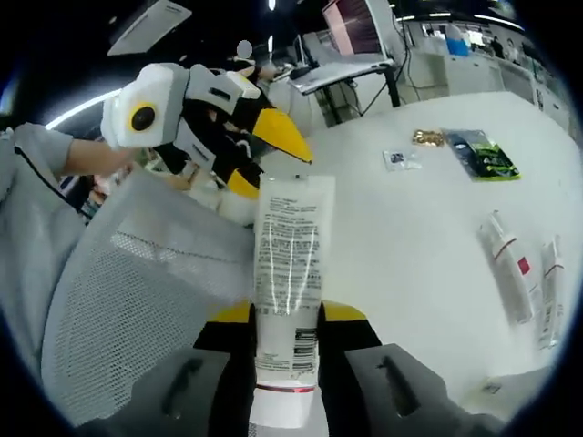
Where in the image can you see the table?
(428, 237)

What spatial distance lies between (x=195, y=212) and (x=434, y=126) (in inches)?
18.62

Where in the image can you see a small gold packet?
[426,137]

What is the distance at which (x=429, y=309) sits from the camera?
0.123 metres

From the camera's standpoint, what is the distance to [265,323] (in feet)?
0.316

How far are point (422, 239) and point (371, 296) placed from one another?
82 mm

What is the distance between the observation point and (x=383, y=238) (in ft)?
0.638

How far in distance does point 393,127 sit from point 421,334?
0.388 meters

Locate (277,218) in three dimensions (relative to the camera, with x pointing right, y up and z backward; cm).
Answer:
(-0.8, 0.1, -13.3)

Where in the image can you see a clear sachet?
(400, 159)

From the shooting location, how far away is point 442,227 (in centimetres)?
16.4

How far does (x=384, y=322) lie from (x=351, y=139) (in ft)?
1.136

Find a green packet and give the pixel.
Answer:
[481, 153]

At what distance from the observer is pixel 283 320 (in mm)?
96

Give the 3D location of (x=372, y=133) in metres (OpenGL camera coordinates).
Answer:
(0.176, 0.181, -0.351)

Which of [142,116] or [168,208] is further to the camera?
[168,208]

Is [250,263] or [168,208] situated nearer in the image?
[168,208]

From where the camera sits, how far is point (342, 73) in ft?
1.170

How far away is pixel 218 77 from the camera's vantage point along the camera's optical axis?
11.2 centimetres

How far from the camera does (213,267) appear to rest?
22.2 cm

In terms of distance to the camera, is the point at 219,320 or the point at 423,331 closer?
the point at 219,320
